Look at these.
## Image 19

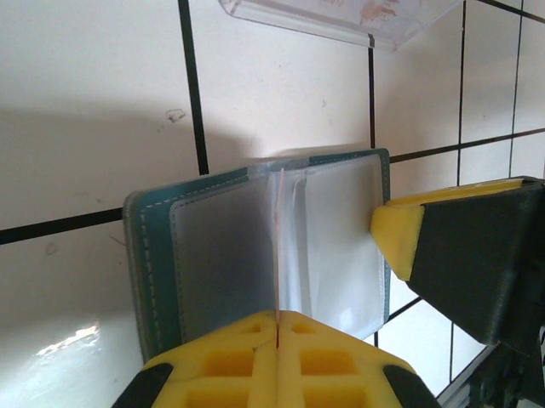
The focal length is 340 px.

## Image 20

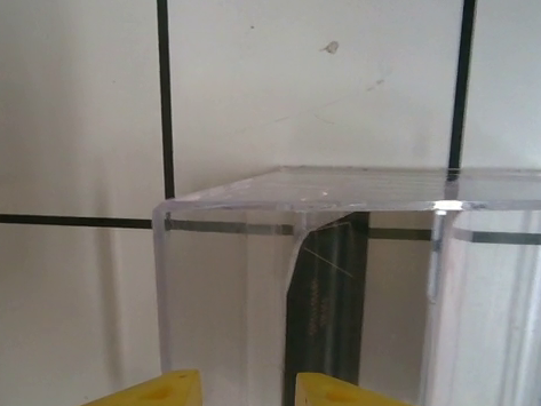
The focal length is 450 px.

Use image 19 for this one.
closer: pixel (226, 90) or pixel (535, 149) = pixel (226, 90)
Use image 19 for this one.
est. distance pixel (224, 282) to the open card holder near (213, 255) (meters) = 0.01
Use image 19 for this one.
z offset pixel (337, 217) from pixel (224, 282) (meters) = 0.04
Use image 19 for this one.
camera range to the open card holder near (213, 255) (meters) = 0.12
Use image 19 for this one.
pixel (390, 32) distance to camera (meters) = 0.17
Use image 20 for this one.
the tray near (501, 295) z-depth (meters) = 0.16
